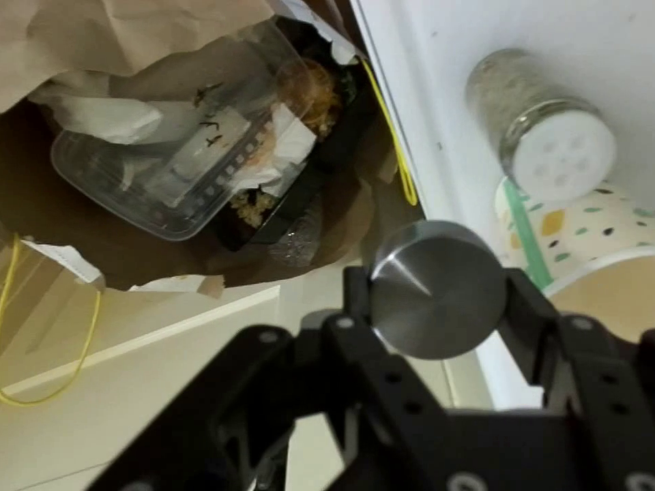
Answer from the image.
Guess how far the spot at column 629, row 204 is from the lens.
That's 23 cm.
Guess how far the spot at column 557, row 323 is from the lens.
That's 12 cm.
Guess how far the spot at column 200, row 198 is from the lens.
That's 51 cm.
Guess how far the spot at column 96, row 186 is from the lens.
That's 45 cm.
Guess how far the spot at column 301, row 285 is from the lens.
That's 64 cm.
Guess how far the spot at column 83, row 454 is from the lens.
That's 81 cm.
